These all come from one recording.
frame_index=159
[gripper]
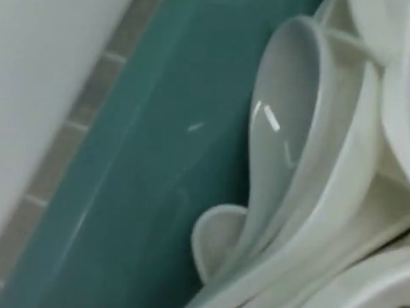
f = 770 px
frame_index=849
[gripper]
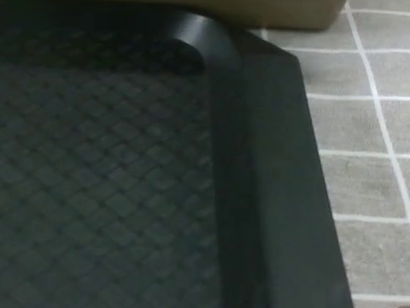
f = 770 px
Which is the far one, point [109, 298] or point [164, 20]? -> Point [164, 20].
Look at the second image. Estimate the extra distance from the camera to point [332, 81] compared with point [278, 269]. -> 12.6cm.
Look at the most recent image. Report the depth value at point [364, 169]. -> 32.0cm.
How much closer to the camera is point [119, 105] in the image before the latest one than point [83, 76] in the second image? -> 9.7cm.
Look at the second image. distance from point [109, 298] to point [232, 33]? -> 14.5cm.
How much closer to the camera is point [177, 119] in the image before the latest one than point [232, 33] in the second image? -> 9.0cm.
